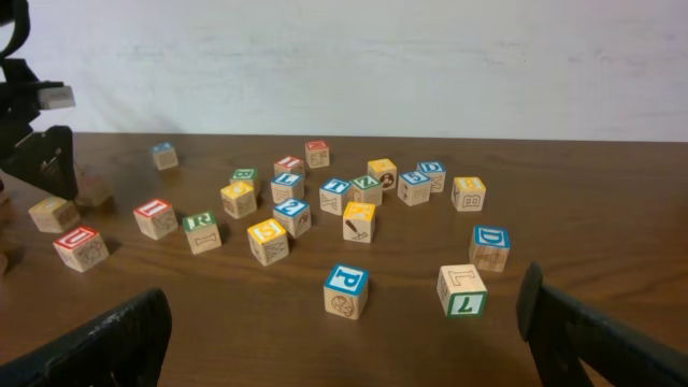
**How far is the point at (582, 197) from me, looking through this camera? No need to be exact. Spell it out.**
Four hundred forty-two millimetres.

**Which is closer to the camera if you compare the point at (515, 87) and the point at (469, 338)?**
The point at (469, 338).

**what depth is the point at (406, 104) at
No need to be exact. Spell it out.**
Five hundred eighty-four millimetres.

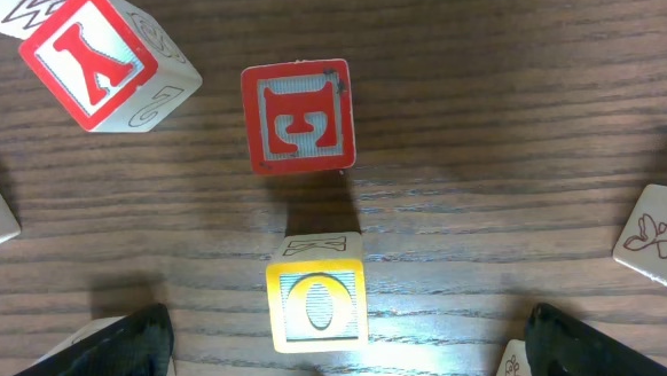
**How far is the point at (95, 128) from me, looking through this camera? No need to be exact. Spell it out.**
One hundred ten millimetres.

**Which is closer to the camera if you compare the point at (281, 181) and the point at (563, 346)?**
The point at (563, 346).

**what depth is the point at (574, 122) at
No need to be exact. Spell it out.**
One hundred twenty-eight millimetres.

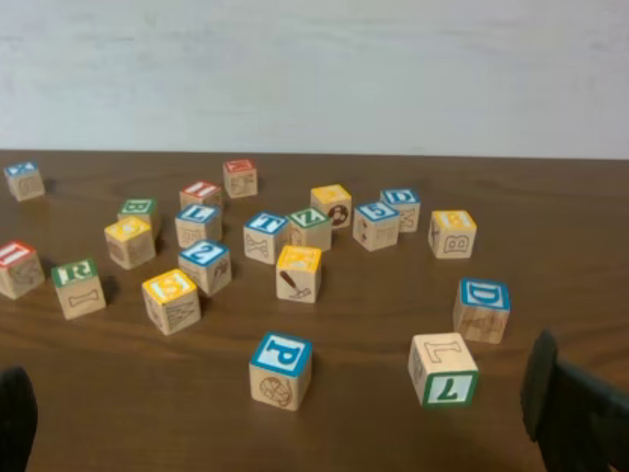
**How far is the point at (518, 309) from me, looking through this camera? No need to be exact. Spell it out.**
Three hundred eighty millimetres.

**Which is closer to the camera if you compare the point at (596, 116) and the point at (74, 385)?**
The point at (74, 385).

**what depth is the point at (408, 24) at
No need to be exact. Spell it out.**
Five hundred forty millimetres.

